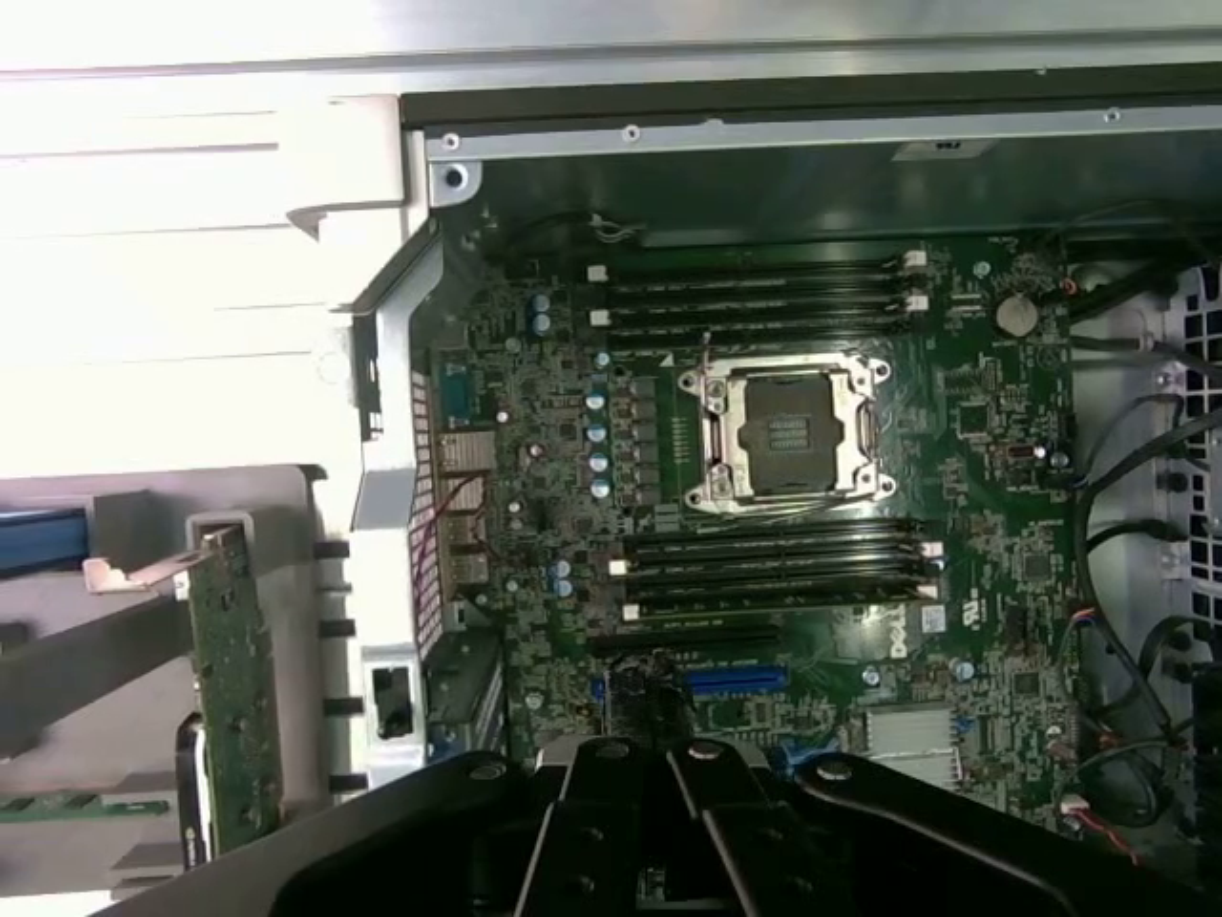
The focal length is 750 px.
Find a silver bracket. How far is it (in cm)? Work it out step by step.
Pixel: (144, 574)
Edges: (85, 577), (186, 569)
Size in pixels = √((186 - 85)² + (577 - 569)²) = 101 px
Physical size ≈ 3.6 cm
Depth = focal length · physical size / size in pixels = 750 · 3.6 / 101 = 26.7 cm
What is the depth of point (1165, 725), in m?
0.346
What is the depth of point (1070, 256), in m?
0.368
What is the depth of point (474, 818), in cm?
9.4
